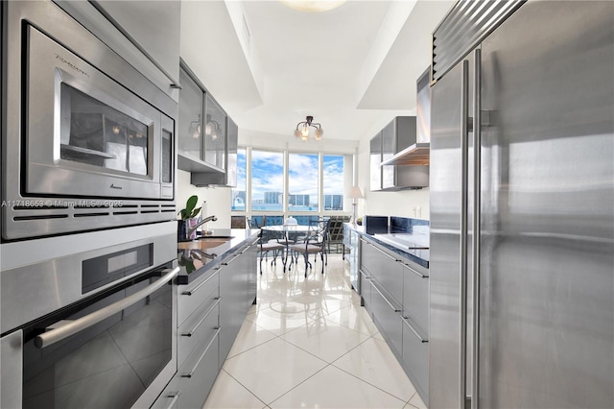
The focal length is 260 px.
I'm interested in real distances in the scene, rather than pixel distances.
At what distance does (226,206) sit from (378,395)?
3.66m

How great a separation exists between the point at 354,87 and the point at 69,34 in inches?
134

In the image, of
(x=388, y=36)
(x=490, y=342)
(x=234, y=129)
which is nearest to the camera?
(x=490, y=342)

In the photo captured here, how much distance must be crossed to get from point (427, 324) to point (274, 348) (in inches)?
50.6

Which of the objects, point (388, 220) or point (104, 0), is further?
point (388, 220)

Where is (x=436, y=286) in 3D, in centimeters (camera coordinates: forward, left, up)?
(122, -60, -38)

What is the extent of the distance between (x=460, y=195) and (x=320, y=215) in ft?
17.8

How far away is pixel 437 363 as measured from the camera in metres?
1.20

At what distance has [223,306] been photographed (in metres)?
1.78

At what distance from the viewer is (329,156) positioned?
21.4 feet

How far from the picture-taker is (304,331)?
2.47 m

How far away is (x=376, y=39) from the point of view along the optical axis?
2412 mm

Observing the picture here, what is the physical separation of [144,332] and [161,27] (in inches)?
45.6

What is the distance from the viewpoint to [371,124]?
17.0ft

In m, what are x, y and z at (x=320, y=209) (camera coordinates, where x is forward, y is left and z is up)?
(6.38, -0.34, -0.13)

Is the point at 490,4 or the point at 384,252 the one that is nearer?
the point at 490,4

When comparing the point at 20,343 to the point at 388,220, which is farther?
the point at 388,220

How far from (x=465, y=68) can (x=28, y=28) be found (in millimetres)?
1227

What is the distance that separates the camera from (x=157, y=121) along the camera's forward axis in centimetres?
98

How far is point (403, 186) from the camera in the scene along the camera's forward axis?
2965mm

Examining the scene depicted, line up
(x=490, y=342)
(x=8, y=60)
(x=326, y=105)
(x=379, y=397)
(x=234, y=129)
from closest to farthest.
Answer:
(x=8, y=60) < (x=490, y=342) < (x=379, y=397) < (x=234, y=129) < (x=326, y=105)

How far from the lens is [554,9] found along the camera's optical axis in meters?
0.64

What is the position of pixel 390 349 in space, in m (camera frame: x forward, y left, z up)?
(2.16, -0.69, -1.20)
